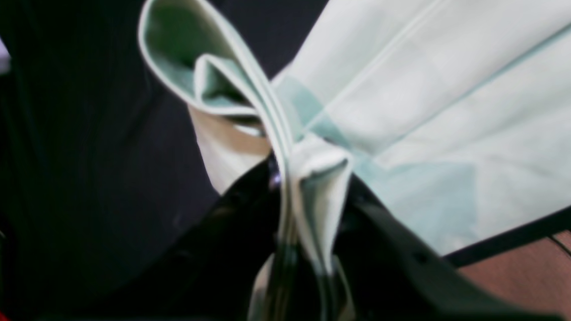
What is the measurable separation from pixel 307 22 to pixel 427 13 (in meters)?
0.061

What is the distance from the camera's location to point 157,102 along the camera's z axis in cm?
23.0

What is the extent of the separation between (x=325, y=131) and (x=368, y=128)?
0.078 feet

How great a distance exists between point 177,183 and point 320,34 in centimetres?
17.9

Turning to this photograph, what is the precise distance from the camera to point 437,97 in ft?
0.446

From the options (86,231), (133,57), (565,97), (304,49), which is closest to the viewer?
(565,97)

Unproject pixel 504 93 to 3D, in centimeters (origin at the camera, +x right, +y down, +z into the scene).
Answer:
(10.3, -3.2, 12.3)

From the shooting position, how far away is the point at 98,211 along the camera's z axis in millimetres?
352

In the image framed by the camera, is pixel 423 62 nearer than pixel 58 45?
Yes

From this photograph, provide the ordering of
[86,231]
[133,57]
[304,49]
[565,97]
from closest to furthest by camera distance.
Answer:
[565,97]
[304,49]
[133,57]
[86,231]

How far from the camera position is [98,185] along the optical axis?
12.95 inches

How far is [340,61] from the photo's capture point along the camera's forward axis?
150 millimetres

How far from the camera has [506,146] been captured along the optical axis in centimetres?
12.9

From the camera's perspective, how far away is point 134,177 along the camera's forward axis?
0.284 m

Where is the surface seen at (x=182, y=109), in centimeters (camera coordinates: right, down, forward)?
(-8.0, -4.0, 22.0)

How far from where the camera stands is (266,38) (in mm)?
167

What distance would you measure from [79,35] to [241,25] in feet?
0.573

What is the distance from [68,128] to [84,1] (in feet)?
0.492

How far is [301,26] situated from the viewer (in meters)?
0.155

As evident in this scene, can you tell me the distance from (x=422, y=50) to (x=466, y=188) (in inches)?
3.01

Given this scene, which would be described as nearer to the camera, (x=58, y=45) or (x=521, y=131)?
(x=521, y=131)

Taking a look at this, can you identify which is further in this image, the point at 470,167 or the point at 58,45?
the point at 58,45

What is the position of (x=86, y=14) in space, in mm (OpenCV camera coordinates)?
(-164, -121, 238)
